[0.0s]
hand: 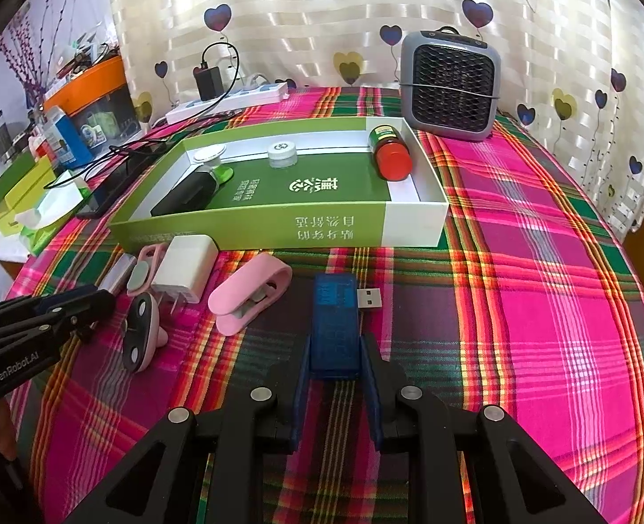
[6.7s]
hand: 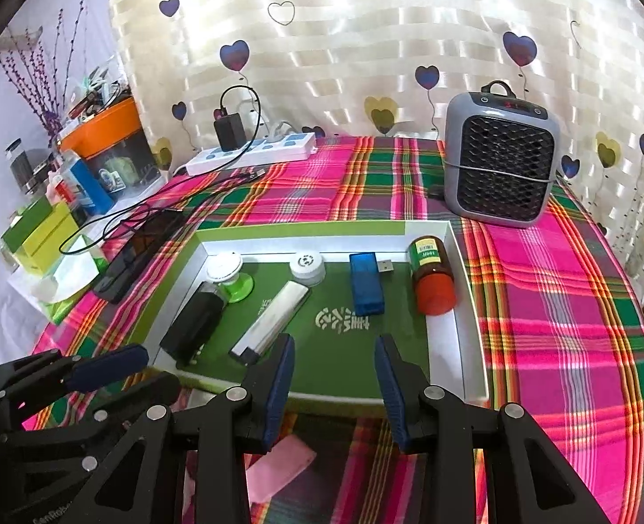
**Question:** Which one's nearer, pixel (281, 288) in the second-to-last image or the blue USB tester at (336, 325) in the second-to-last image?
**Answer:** blue USB tester at (336, 325) in the second-to-last image

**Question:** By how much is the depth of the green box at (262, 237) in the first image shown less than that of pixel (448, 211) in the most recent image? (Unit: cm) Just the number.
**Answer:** 9.8

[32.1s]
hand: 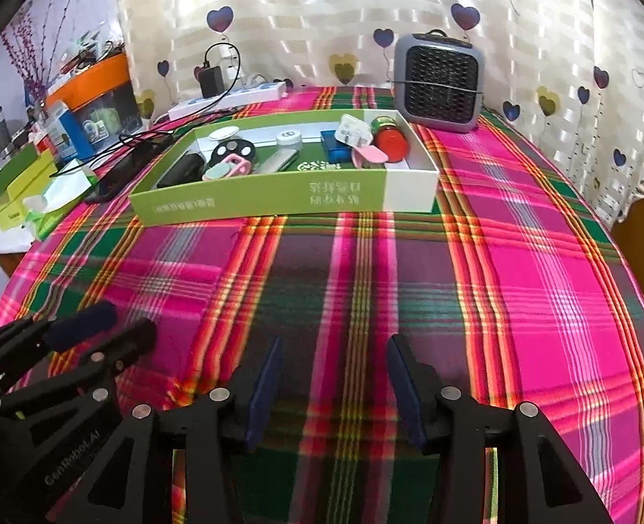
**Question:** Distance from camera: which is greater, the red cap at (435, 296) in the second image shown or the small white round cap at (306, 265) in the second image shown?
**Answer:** small white round cap

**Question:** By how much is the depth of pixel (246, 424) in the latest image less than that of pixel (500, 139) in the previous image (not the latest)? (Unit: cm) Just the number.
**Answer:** 11.9

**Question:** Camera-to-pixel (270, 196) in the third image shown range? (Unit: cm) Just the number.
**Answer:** 18.4

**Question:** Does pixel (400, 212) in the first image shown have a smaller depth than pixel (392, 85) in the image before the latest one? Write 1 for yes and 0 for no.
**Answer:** 1

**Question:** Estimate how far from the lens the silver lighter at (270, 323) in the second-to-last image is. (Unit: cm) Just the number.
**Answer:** 19.1

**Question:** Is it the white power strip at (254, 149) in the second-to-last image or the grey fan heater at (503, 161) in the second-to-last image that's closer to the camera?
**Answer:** grey fan heater

